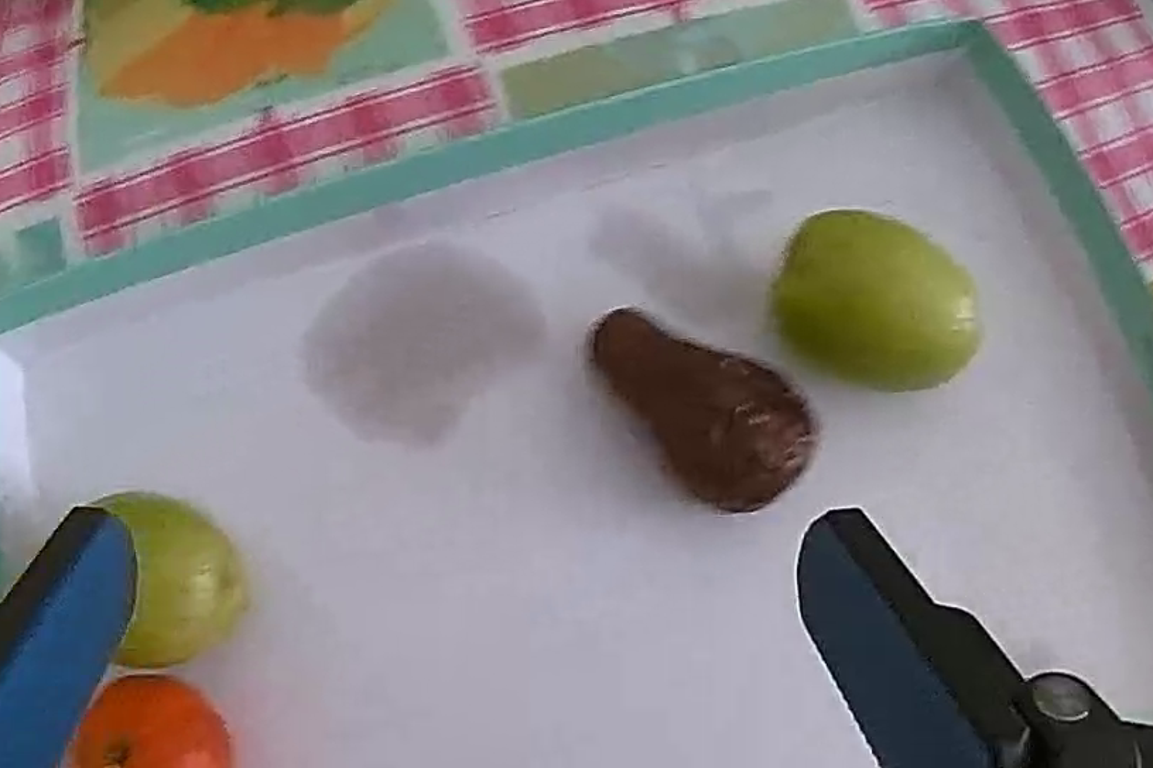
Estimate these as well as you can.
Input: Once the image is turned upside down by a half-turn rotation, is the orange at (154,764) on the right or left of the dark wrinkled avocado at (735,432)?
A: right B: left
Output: A: right
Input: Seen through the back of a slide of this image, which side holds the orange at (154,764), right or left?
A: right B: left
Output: A: right
